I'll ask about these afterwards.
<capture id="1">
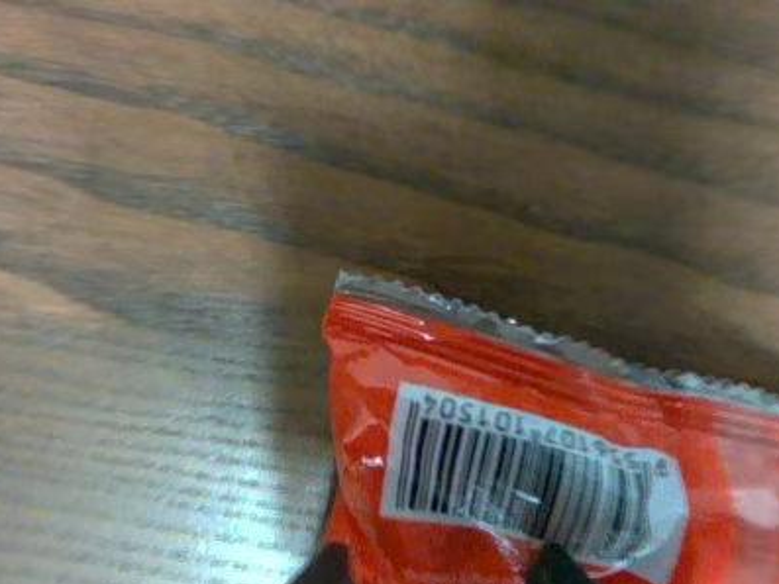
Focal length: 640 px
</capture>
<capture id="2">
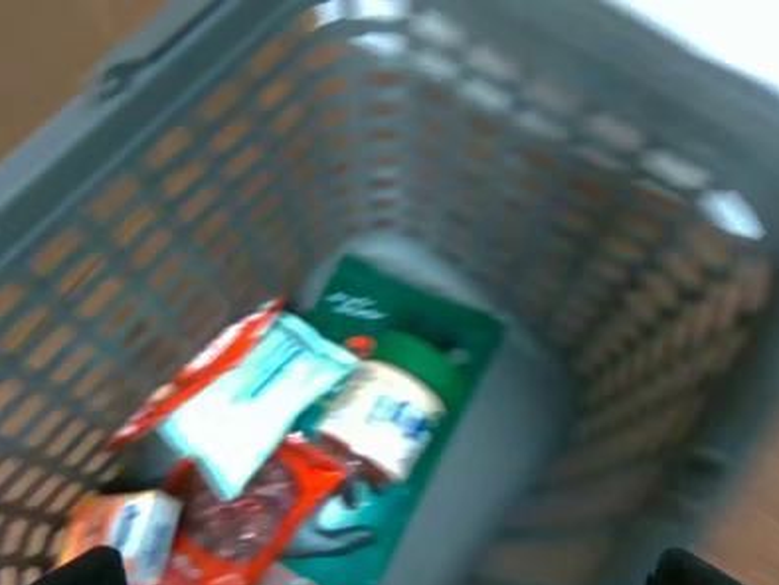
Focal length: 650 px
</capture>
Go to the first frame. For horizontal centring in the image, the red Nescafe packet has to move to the left.
